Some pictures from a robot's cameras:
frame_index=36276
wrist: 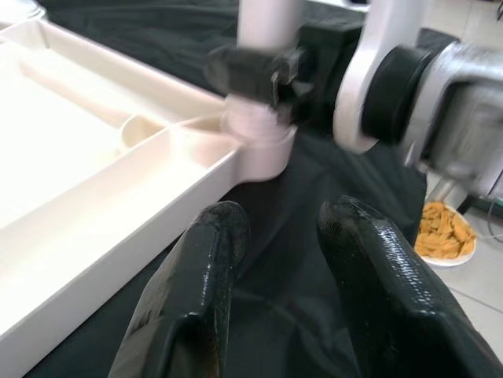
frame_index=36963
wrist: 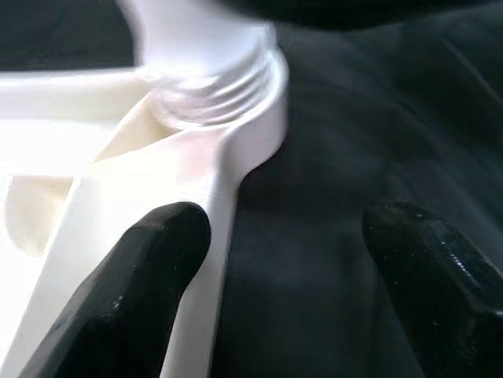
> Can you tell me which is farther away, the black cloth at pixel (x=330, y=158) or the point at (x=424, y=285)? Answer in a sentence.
The black cloth at pixel (x=330, y=158) is farther.
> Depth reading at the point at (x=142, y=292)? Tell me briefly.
62 mm or so.
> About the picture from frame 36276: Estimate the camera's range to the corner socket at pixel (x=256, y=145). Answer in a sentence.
Its depth is about 227 mm.
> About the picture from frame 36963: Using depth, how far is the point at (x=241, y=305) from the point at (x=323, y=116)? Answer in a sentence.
That's roughly 98 mm.
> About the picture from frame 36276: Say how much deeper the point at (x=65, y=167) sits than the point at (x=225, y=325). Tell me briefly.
by 160 mm
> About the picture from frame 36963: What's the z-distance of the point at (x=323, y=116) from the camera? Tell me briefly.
Roughly 159 mm.
